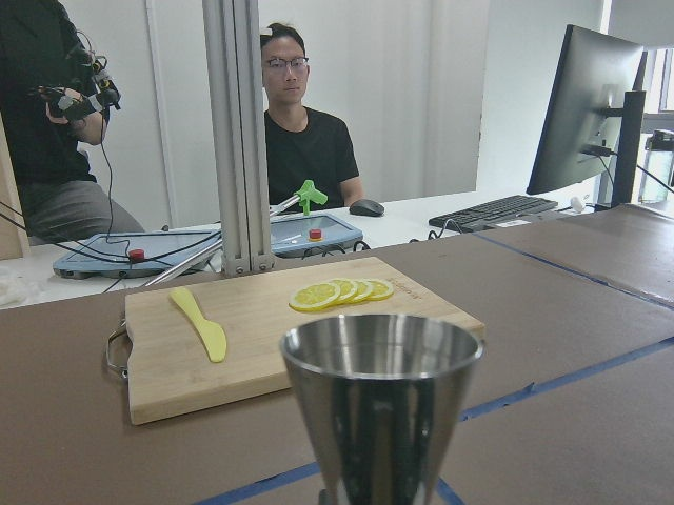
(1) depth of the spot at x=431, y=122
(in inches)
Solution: 103.3 inches
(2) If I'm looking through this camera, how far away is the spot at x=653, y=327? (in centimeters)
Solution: 51.4 centimeters
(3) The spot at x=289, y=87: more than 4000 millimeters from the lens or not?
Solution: no
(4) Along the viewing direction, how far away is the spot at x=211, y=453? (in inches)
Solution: 13.5 inches
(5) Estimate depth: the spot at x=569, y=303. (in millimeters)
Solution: 578 millimeters
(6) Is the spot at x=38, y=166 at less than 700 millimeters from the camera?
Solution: no
